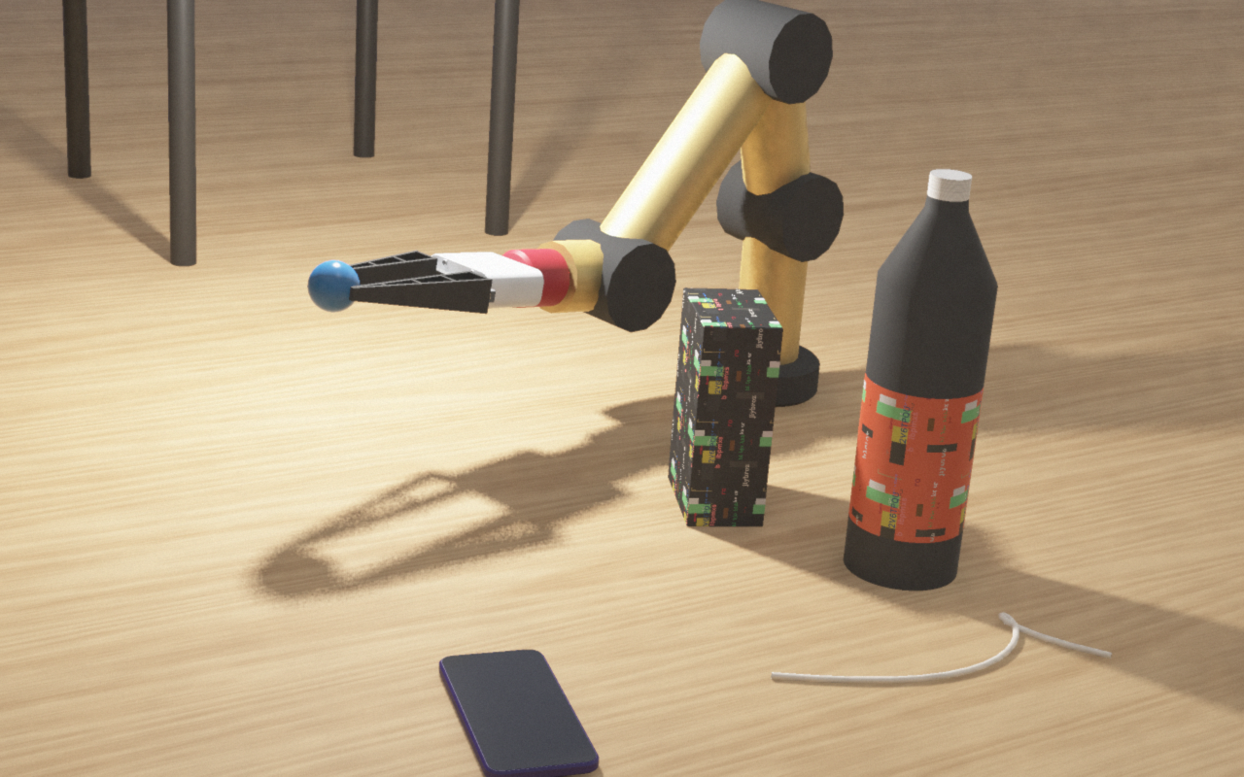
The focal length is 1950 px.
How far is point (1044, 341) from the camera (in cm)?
205.2
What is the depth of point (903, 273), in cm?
140.1
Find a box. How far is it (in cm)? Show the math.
Pixel: (724, 406)
Endpoints: (715, 526), (735, 289)
Size in pixels = √((735 - 715)² + (526 - 289)²) = 238 px
Actual size ≈ 19.1 cm
Depth = focal length × actual size / size in pixels = 1950 × 19.1 / 238 = 156.5 cm
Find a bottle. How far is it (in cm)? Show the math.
Pixel: (922, 396)
Endpoints: (893, 589), (953, 170)
Size in pixels = √((953 - 893)² + (589 - 170)²) = 423 px
Actual size ≈ 31.7 cm
Depth = focal length × actual size / size in pixels = 1950 × 31.7 / 423 = 146.1 cm
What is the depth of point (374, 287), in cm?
148.4
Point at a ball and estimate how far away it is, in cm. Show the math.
Pixel: (331, 286)
Endpoints: (325, 311), (339, 261)
Size in pixels = √((339 - 325)² + (311 - 261)²) = 52 px
Actual size ≈ 3.9 cm
Depth = focal length × actual size / size in pixels = 1950 × 3.9 / 52 = 146.2 cm
